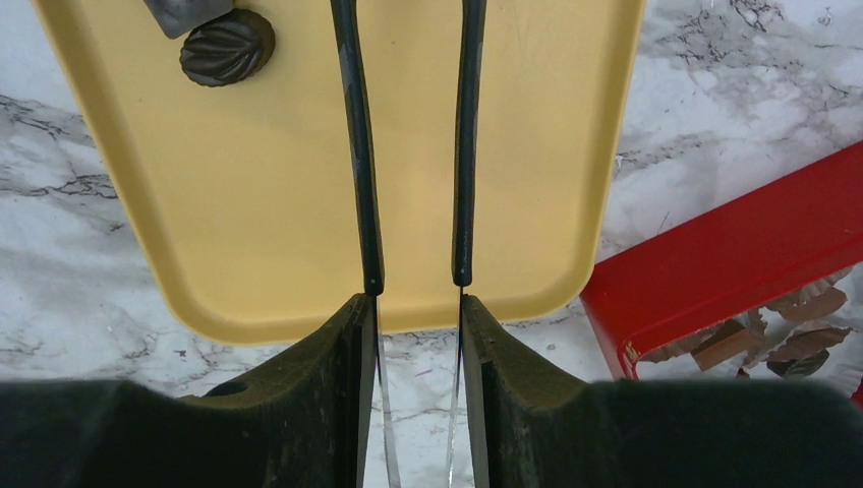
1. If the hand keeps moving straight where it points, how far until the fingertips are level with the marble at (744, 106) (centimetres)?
around 10.8 centimetres
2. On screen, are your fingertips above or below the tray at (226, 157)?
below
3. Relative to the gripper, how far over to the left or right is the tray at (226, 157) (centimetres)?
left 8.7 centimetres
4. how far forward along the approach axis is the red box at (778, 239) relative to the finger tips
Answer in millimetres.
around 57 millimetres
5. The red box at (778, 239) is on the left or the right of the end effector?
right
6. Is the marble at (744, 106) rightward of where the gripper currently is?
yes
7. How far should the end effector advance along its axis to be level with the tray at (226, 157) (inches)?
around 2.9 inches
